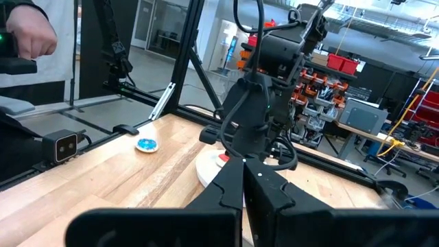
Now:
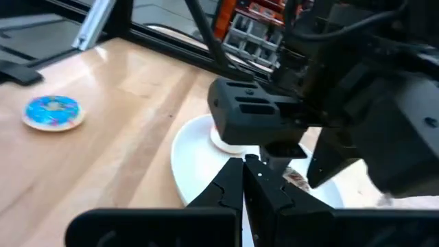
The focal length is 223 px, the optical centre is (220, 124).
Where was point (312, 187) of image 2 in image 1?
hidden
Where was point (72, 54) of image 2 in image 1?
[148, 122]
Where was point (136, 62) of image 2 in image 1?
[179, 126]
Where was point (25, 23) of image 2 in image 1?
[94, 101]
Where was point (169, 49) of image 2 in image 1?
[197, 119]
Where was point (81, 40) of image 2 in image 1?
[153, 115]
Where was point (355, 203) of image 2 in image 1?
hidden
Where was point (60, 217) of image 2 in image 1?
[152, 178]
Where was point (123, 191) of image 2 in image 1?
[173, 175]
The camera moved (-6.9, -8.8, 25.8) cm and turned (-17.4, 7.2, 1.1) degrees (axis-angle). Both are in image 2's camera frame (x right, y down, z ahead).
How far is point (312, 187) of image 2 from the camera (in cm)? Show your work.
Match in image 1: hidden, so can't triangulate
Depth: about 22.0 cm
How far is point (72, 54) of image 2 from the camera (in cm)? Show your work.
Match in image 1: (148, 122)
Lens distortion: small
Corrected for the turn = (148, 122) rotated by (17.4, -7.2, -1.1) degrees = (110, 52)
Shift in x = 110 - 72 = 38 px
Pixels from centre = 110 - 220 = -110 px
Depth = (focal length * move right - pixels from centre * move ahead) / shift = (223 * (-6.9) - (-110) * 25.8) / 38 = (-1538.7 - (-2838)) / 38 = 1299.3 / 38 = 34.2 cm
